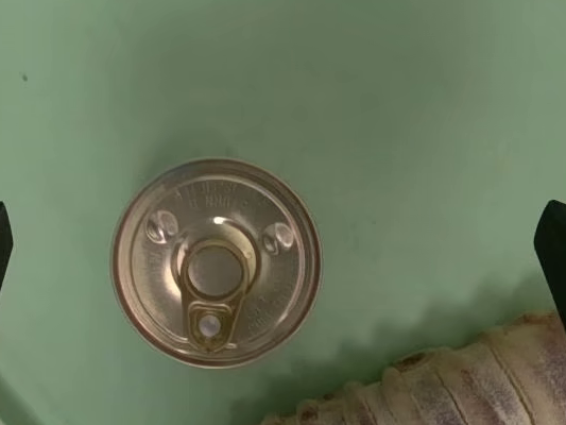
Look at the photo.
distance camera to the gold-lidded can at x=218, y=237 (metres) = 0.219
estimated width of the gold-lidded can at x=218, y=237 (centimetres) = 6.6
